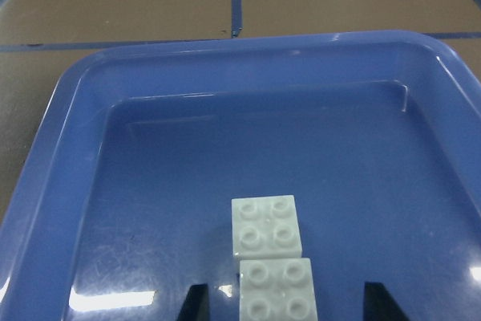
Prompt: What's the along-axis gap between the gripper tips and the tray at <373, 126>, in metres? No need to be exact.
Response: 0.10 m.

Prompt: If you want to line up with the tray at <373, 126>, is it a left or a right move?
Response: Right.

